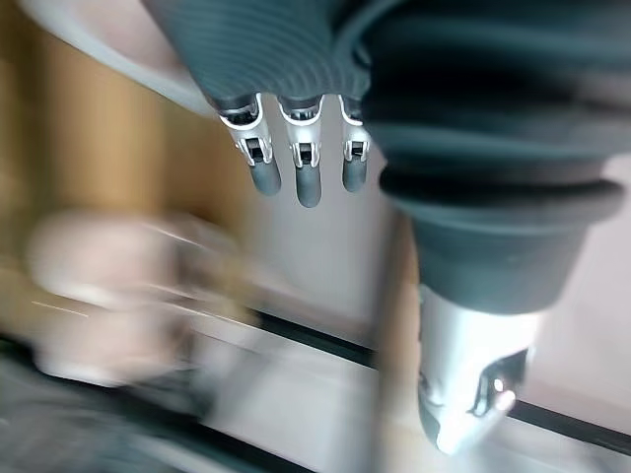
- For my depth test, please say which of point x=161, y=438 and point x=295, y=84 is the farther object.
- Point x=161, y=438.
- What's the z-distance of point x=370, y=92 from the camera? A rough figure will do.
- 0.05 m.
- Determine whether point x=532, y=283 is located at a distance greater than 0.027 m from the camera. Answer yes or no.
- Yes.
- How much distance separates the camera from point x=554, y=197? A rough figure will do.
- 0.05 m.
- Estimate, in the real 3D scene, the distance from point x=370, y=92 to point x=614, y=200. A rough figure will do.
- 0.04 m.
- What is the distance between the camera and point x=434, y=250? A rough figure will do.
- 0.06 m.
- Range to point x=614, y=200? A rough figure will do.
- 0.05 m.
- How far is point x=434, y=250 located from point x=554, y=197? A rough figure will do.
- 0.02 m.
